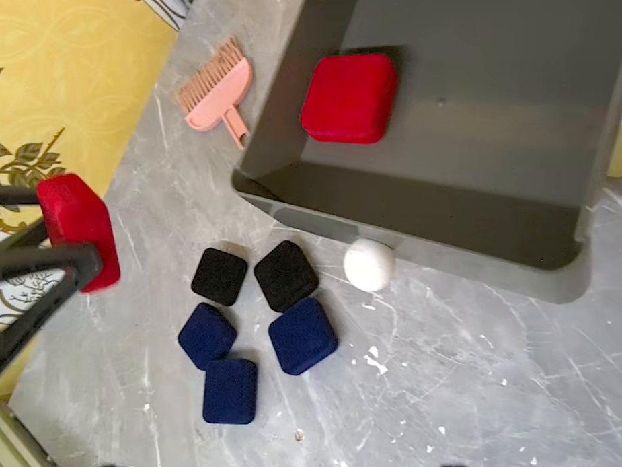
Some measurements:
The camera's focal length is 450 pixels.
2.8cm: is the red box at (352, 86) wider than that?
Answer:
yes
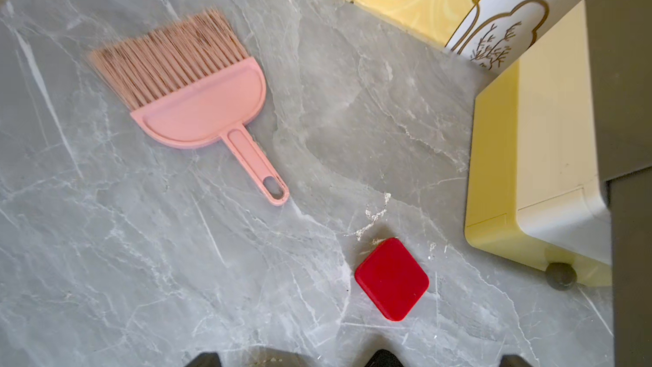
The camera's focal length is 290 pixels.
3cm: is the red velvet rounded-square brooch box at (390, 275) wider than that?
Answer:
yes
